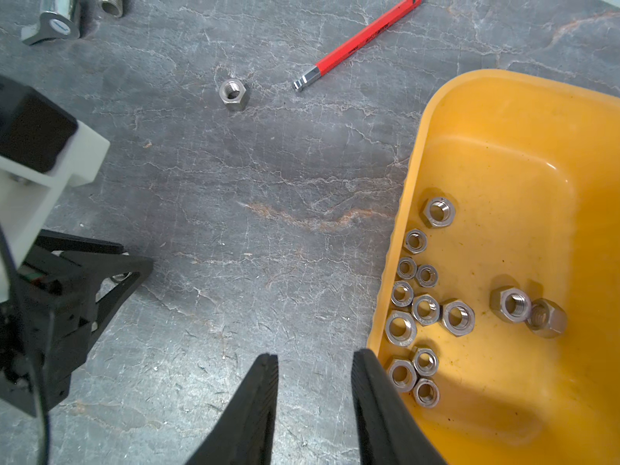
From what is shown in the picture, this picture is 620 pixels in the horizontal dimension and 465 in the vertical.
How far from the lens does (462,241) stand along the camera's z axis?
22.0 cm

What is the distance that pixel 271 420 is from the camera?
0.086 meters

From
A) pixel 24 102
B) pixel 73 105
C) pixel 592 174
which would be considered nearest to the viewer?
pixel 24 102

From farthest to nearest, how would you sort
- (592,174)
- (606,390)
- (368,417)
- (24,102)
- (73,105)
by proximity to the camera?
(73,105) → (592,174) → (606,390) → (24,102) → (368,417)

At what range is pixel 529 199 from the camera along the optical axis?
0.724 ft

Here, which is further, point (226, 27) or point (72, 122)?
point (226, 27)

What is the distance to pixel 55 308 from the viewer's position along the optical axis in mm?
132

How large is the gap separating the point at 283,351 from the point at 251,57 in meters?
0.264

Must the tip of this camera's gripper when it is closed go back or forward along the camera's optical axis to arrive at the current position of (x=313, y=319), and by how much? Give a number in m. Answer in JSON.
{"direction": "forward", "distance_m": 0.124}

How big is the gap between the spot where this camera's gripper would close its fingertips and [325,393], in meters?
0.135

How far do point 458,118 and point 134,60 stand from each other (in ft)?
1.046

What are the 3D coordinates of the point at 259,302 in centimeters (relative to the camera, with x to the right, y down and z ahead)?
(-4.3, 5.6, 22.4)

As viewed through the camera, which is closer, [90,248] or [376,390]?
[376,390]

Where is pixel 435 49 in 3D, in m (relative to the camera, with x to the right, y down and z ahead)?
(0.125, -0.169, 0.253)

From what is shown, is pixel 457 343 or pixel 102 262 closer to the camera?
pixel 102 262

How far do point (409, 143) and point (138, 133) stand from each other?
261 mm

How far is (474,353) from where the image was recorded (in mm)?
206

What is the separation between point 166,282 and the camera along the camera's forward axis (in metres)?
0.231

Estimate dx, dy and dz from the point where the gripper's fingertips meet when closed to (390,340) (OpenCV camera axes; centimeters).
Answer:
(5.9, 2.7, 10.3)

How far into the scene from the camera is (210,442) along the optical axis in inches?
2.49

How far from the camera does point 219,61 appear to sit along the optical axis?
26.4cm

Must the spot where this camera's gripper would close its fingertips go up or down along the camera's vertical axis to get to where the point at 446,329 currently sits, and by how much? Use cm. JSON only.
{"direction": "down", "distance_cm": 2.0}

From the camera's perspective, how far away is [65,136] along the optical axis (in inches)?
5.21

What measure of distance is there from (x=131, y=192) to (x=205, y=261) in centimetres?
9.6

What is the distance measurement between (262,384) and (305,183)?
17.8cm

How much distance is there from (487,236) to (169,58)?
1.132 feet

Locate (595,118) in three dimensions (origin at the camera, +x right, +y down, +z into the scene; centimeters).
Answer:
(20.0, -7.4, 17.6)
